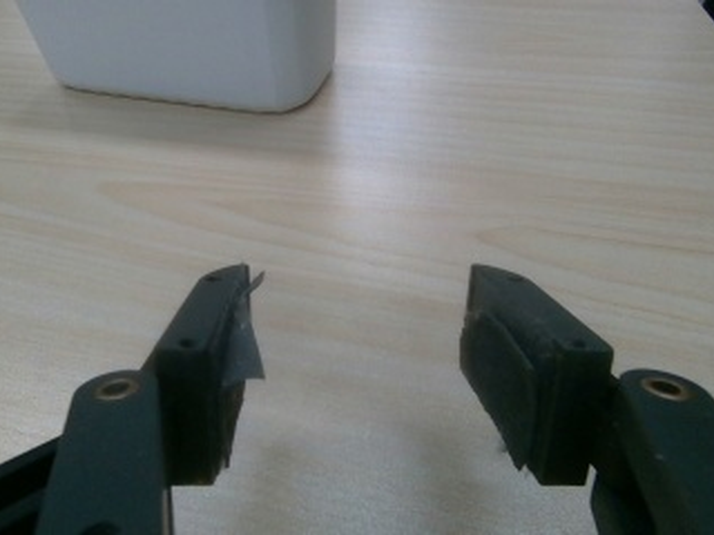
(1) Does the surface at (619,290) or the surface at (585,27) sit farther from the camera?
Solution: surface at (585,27)
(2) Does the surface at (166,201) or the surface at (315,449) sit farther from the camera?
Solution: surface at (166,201)
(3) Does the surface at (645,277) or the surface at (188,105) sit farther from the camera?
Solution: surface at (188,105)
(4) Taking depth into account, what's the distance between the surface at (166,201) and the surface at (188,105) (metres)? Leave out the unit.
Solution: 0.071
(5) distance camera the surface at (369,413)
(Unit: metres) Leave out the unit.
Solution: 0.128
